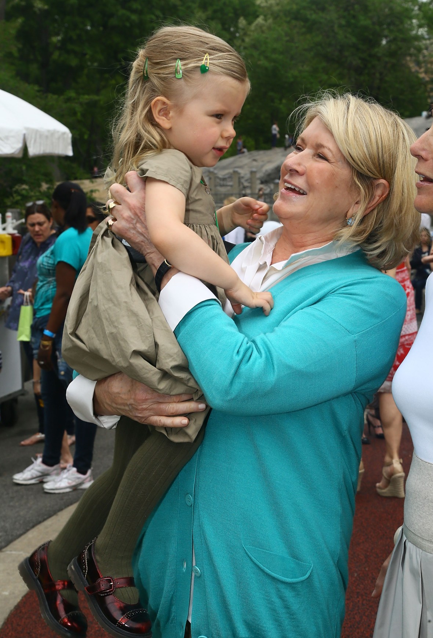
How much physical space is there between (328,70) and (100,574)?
3857cm

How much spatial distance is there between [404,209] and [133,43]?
84.5ft

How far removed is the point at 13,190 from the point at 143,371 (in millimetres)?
14625

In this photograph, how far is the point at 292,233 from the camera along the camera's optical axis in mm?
1946

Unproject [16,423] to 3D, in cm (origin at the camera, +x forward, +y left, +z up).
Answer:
(632, 203, -106)

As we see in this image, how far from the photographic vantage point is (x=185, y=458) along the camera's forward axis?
5.65ft

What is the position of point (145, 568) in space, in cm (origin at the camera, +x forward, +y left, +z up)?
(185, 21, -74)

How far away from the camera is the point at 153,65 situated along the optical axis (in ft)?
6.52

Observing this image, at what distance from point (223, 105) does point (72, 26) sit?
2581 cm

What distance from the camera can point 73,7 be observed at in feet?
78.6

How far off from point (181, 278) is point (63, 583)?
3.65 ft

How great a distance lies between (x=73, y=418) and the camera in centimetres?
547

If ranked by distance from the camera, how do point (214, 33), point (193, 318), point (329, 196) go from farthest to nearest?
1. point (214, 33)
2. point (329, 196)
3. point (193, 318)

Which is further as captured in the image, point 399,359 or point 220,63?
point 399,359

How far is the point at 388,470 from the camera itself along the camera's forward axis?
4676 mm

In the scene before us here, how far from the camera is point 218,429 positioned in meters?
1.68

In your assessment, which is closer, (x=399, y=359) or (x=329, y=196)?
(x=329, y=196)

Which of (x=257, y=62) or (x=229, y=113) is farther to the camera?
(x=257, y=62)

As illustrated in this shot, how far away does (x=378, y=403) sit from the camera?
5.20m

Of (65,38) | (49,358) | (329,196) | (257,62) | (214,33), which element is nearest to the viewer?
(329,196)

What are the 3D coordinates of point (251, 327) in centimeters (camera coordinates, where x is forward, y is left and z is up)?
(171, -10, -2)

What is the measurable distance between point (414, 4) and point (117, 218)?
4161 centimetres

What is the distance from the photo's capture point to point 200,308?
5.14 feet
